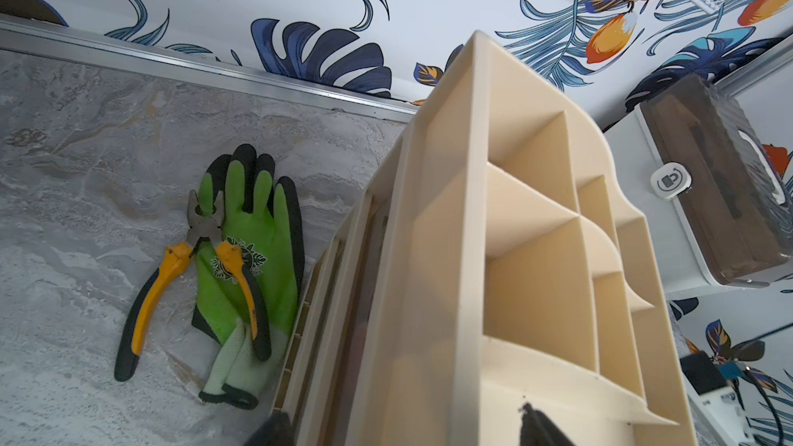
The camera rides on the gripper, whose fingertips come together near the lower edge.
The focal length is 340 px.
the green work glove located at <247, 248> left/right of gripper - Left.
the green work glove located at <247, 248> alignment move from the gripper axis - 15.5 cm left; 6.4 cm down.
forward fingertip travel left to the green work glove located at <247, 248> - 22.4 cm.
